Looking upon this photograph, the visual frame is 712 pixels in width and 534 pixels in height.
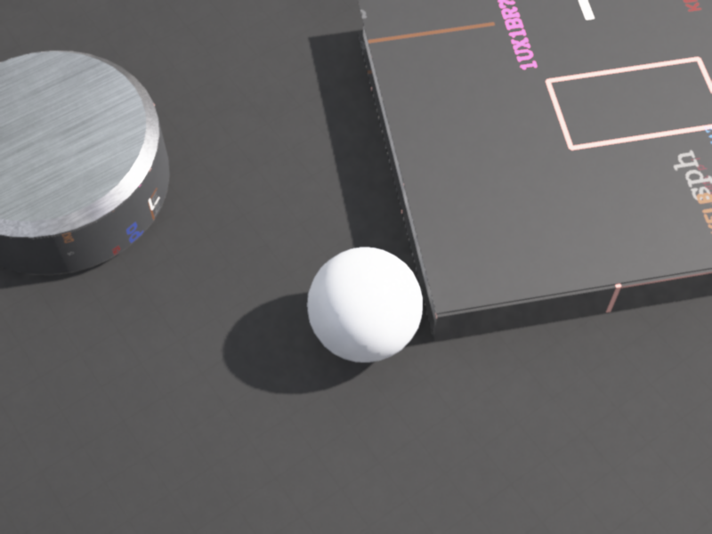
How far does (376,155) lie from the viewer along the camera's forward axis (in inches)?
17.46

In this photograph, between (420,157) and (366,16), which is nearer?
(420,157)

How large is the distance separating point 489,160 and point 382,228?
0.048m

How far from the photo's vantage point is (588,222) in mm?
404

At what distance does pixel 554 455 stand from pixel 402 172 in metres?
0.117

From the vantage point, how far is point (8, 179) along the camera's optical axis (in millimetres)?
395

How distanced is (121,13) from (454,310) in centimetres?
20.8

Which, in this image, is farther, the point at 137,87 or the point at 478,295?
the point at 137,87

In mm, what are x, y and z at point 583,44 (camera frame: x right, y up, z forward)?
(91, 90, 447)

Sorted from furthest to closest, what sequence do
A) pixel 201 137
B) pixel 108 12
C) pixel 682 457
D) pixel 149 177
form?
pixel 108 12, pixel 201 137, pixel 149 177, pixel 682 457

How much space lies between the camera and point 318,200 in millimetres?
432

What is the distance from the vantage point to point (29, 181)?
395 millimetres

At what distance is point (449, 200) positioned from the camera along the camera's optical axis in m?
0.409

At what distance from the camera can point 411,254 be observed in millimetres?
420

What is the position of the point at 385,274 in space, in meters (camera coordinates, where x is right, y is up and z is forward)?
(0.010, -0.003, 0.371)

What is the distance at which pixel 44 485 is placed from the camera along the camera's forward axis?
0.375 meters

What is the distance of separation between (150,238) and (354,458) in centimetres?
11.8
